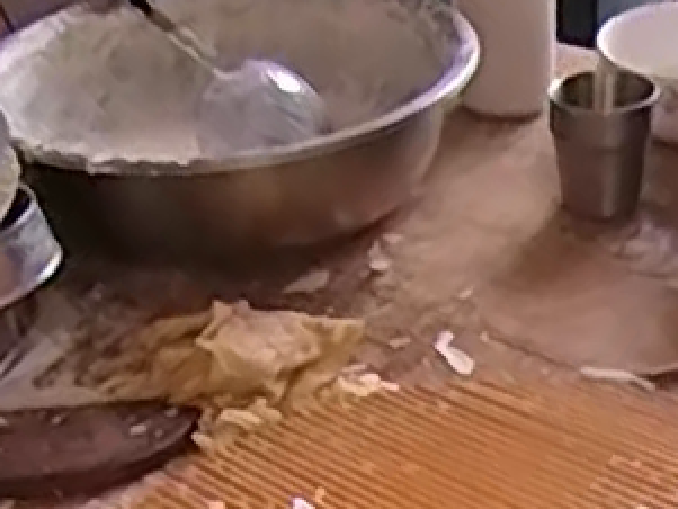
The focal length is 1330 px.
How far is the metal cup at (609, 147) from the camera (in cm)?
95.9
